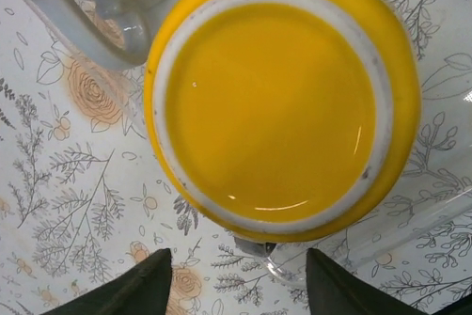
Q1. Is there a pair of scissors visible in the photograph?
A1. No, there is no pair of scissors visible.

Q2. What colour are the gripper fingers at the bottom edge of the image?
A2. Black or dark grey.

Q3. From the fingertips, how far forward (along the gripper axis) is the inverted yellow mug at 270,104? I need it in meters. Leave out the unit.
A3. 0.007

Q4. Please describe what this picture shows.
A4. The picture shows the underside of a round, glossy yellow ceramic item, with clear transparent objects nearby, above a white surface patterned with flowers and leaves, and two dark gripper fingers at the lower edge.

